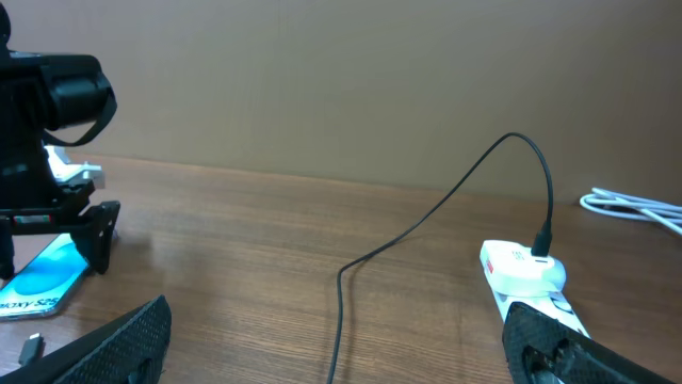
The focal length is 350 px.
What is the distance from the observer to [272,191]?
586mm

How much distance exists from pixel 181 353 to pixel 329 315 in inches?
5.33

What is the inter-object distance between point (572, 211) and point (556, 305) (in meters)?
0.303

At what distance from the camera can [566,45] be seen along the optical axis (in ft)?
1.614

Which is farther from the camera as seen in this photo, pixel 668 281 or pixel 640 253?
pixel 640 253

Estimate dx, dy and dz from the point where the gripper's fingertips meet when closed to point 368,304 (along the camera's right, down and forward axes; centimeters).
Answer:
(3.2, 8.2, 26.2)

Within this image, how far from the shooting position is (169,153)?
687 millimetres

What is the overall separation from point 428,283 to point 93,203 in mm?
505

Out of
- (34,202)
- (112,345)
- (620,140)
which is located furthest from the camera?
(620,140)

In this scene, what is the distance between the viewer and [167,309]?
0.304ft

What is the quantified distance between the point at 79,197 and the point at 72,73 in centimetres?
12.1

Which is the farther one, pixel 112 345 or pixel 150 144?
pixel 150 144

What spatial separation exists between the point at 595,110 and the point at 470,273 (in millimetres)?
343

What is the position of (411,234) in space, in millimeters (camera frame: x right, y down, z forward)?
(104, 60, 483)

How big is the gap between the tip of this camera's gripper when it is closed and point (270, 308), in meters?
0.272

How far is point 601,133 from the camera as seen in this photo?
536 mm

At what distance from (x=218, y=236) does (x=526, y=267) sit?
1.192 ft

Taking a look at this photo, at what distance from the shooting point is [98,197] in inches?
21.37

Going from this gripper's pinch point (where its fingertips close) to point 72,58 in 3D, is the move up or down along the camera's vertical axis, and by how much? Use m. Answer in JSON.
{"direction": "up", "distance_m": 0.162}

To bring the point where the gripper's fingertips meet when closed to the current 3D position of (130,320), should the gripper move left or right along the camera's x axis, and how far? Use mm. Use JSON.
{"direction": "left", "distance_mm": 47}

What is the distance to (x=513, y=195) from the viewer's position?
605mm

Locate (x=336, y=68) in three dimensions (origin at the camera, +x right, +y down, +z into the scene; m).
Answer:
(-0.002, -0.199, 0.563)

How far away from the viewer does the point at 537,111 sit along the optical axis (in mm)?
538

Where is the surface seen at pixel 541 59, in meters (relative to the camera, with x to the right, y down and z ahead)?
(0.301, -0.194, 0.505)

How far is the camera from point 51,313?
0.325 metres

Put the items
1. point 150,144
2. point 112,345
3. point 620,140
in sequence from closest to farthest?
point 112,345 → point 620,140 → point 150,144

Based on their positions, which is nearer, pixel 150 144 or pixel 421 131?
pixel 421 131
